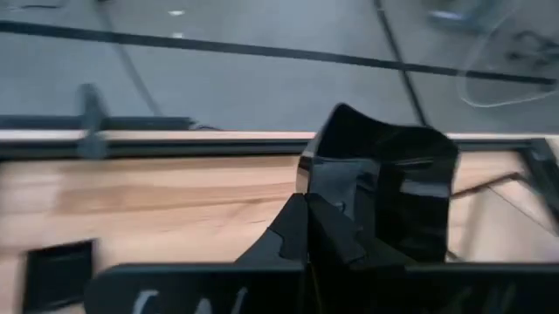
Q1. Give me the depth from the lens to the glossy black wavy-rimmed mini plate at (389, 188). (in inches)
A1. approximately 6.3 inches

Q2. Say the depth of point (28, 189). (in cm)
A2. approximately 31.4 centimeters

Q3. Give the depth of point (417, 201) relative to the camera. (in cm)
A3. approximately 15.7 centimeters

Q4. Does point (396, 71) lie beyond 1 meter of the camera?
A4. yes

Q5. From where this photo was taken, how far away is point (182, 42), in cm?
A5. approximately 157.6 centimeters

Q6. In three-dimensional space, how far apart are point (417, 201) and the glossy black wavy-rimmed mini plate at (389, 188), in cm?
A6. approximately 1.6 centimeters

